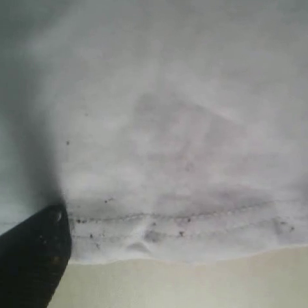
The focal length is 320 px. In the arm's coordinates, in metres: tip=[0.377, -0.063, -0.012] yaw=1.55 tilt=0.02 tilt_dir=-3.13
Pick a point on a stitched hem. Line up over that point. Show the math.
Stitched hem: pixel (183, 223)
Where the gripper would land: (198, 226)
Gap right in the image ≈ -0.006 m
Gap up in the image ≈ 0.002 m
Image right, in the arm's axes = (cos(yaw), sin(yaw)) = (cos(1.55), sin(1.55)) = (0.021, 1.000)
Image up, in the arm's axes = (-sin(yaw), cos(yaw)) = (-1.000, 0.021)
Move = gap right × image right + gap up × image up = -0.006 × (0.021, 1.000) + 0.002 × (-1.000, 0.021) = (-0.002, -0.006) m
New position = tip + move = (0.377, -0.063) + (-0.002, -0.006) = (0.375, -0.069) m
Length of the move = √((-0.002)² + (-0.006)²) = 0.006 m
Already lined up (within 0.02 m)? 0.006 < 0.02, so yes
